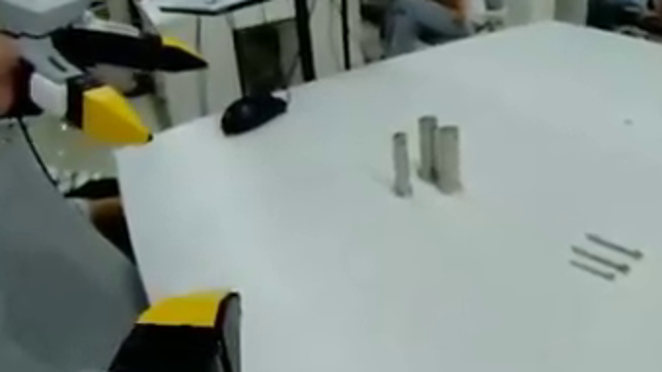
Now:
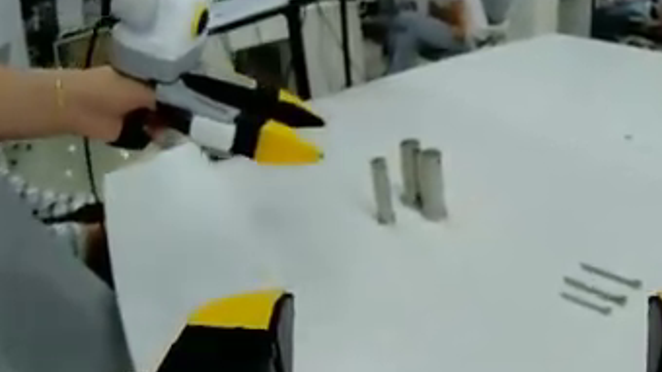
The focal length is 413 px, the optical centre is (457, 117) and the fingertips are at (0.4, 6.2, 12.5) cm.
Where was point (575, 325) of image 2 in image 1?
[583, 291]
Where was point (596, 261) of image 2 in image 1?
[601, 233]
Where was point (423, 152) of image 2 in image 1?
[441, 129]
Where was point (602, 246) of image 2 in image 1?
[604, 218]
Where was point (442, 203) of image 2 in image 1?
[457, 177]
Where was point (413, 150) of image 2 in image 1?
[431, 127]
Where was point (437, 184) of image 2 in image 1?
[453, 159]
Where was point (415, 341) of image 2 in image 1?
[436, 303]
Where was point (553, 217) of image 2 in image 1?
[560, 192]
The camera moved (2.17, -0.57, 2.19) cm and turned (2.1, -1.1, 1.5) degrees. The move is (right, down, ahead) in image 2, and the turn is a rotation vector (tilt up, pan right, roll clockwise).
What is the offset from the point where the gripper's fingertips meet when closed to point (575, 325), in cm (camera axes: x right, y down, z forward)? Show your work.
Same point in image 1: (583, 291)
Lens distortion: large, but it has little effect on this depth
With the camera's turn undone = (583, 291) rotated by (-2.1, 1.1, -1.5) degrees = (599, 307)
Disparity in x = 599 - 575 = 24 px
Pixels from centre = 599 - 457 = 142 px
Depth = (focal length · move right - pixels from centre · move ahead) / disparity = (413 · 2.17 - 142 · 2.19) / 24 = (896.21 - 310.98) / 24 = 585.23 / 24 = 24.4 cm
Right of the camera ≈ 7.9 cm
Down from the camera ≈ 13.9 cm
Offset = (right, down, depth) - fingertips = (7.9, 13.9, 24.4) - (0.4, 6.2, 12.5) = (7.5, 7.7, 11.9) cm
Between the fingers? no
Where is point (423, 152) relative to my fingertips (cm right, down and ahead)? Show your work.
Same point in image 1: (441, 129)
Lens distortion: small
With the camera's turn undone = (441, 129) rotated by (-2.1, 1.1, -1.5) degrees = (449, 144)
Disparity in x = 449 - 423 = 26 px
Pixels from centre = 449 - 457 = -8 px
Depth = (focal length · move right - pixels from centre · move ahead) / disparity = (413 · 2.17 - (-8) · 2.19) / 26 = (896.21 - (-17.52)) / 26 = 913.73 / 26 = 35.1 cm
Right of the camera = (x - centre x) · depth / focal length = (423 - 457) · 35.1 / 413 = -2.9 cm
Down from the camera = (y - centre y) · depth / focal length = (152 - 117) · 35.1 / 413 = 3.0 cm
Offset = (right, down, depth) - fingertips = (-2.9, 3.0, 35.1) - (0.4, 6.2, 12.5) = (-3.3, -3.2, 22.6) cm
Between the fingers? no
